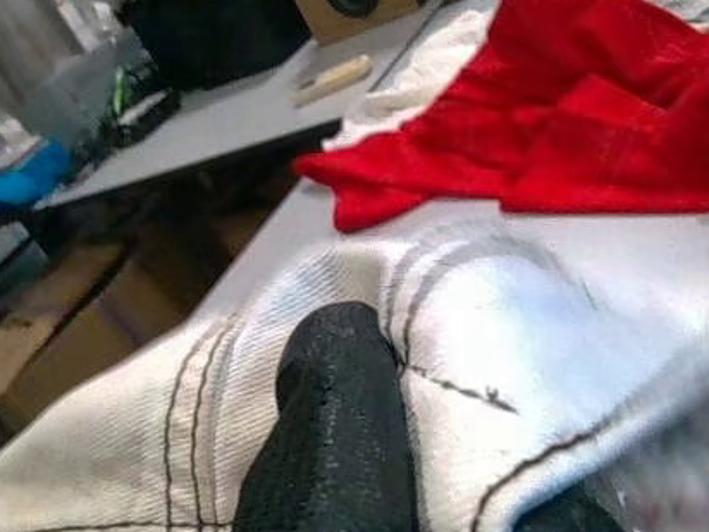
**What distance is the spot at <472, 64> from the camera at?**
25 inches

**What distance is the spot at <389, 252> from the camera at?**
4 inches

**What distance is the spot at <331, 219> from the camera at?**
27 inches

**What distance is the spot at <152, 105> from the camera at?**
52 inches

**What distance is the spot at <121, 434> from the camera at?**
5 inches

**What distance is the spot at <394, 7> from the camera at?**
44 inches

